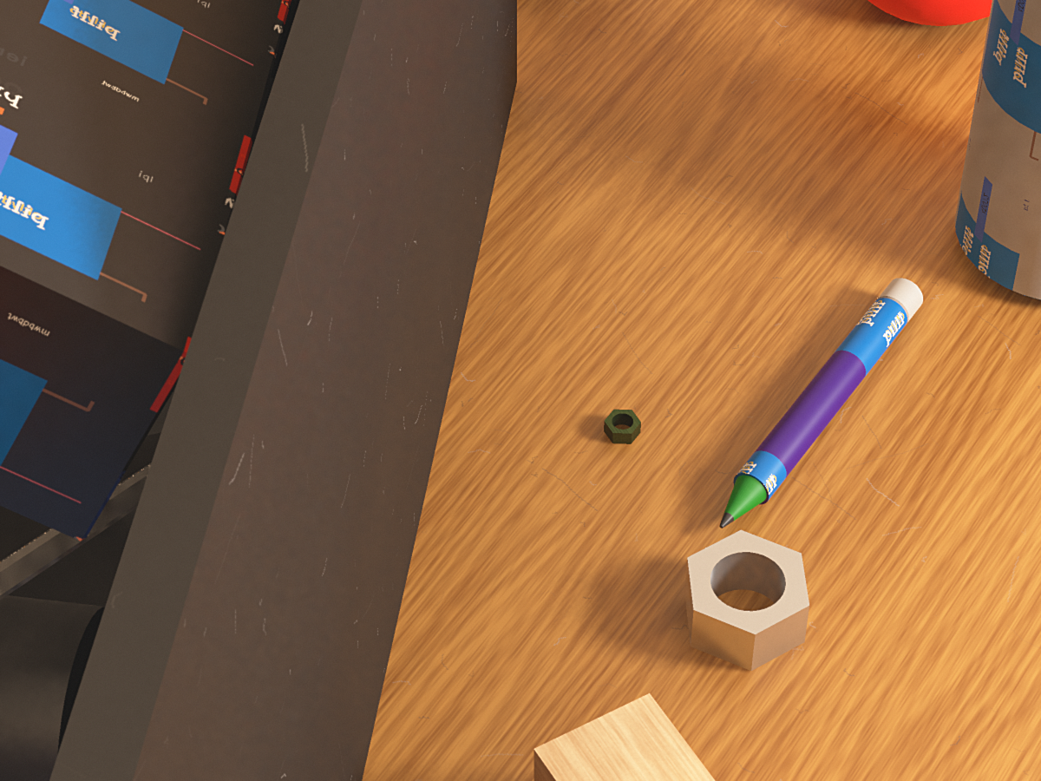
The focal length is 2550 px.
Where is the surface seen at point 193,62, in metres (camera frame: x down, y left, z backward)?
(-0.075, 0.075, -0.582)

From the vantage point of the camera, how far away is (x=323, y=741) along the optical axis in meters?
0.611

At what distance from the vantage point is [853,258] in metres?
0.819

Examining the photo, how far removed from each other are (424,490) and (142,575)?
30.1cm

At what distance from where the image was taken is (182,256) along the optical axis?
1.726 feet

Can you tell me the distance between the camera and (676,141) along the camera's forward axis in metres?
0.857

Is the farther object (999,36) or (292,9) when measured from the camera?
(292,9)

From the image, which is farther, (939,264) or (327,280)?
(939,264)

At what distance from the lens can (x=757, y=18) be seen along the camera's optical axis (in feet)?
2.957

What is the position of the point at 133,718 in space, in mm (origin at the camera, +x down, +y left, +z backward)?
(55, 65, -429)

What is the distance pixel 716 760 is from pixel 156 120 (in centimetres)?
24.4

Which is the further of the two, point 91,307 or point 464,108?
point 464,108

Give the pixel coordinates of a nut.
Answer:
(750, 573)

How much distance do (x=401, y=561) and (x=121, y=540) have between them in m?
0.085

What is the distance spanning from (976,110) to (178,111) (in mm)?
307

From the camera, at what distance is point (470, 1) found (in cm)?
73.7

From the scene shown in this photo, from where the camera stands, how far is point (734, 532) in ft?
2.432

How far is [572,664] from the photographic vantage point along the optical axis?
0.709 meters
